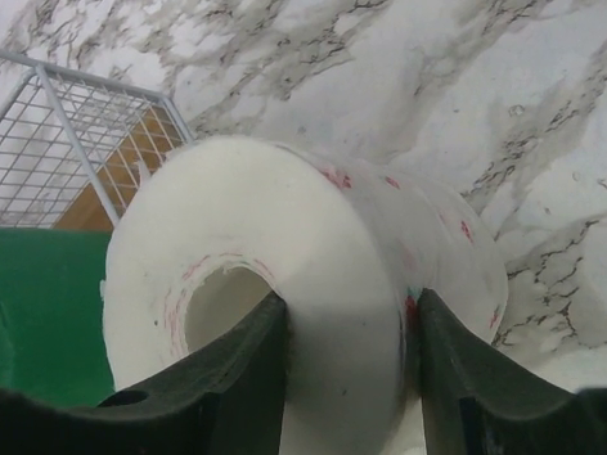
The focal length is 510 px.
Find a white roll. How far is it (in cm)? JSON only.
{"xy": [242, 217], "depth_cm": 13.7}
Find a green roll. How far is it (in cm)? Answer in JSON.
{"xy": [31, 282], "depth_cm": 20.3}
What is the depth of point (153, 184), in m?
0.15
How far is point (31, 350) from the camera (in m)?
0.19
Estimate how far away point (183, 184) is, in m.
0.14
